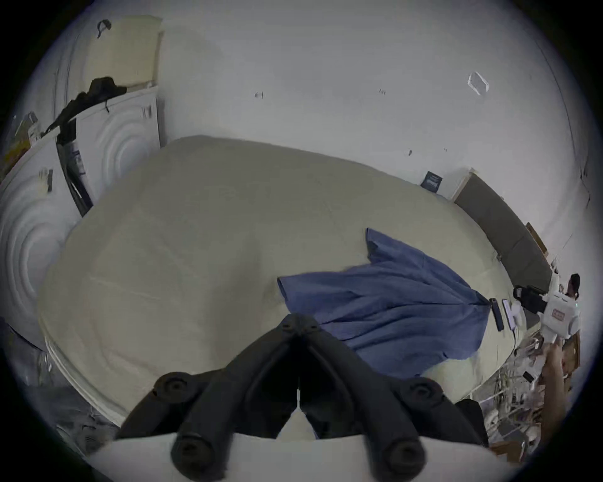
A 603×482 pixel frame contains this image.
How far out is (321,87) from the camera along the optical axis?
0.700 metres

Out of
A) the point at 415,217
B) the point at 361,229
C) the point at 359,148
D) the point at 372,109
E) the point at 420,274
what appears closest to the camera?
the point at 420,274

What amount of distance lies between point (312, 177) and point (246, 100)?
2.070ft

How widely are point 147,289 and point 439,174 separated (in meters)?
1.653

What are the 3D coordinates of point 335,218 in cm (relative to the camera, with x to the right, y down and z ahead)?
(9.7, -6.5, 49.9)

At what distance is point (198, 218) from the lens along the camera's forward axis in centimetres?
38.3

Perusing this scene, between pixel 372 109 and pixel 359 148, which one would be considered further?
pixel 359 148

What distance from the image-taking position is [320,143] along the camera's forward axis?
93.9cm

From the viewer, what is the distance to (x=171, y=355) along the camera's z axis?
191 millimetres

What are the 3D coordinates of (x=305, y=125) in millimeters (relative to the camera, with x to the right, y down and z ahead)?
(18, -655, 861)

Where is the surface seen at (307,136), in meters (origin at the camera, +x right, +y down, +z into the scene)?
(0.031, -0.605, 0.910)

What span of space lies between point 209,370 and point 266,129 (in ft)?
3.532

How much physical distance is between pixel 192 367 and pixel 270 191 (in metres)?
0.482

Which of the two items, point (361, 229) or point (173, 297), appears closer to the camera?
point (173, 297)

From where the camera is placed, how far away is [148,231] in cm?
32.1

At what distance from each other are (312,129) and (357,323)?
3.223 feet

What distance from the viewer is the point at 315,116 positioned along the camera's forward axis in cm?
82.4

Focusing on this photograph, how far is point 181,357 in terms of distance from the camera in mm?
195

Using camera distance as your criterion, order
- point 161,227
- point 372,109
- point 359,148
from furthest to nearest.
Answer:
point 359,148, point 372,109, point 161,227

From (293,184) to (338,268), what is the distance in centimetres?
34.5

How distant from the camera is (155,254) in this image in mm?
292

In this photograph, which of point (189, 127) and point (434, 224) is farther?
point (189, 127)

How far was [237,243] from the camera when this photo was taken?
0.363m
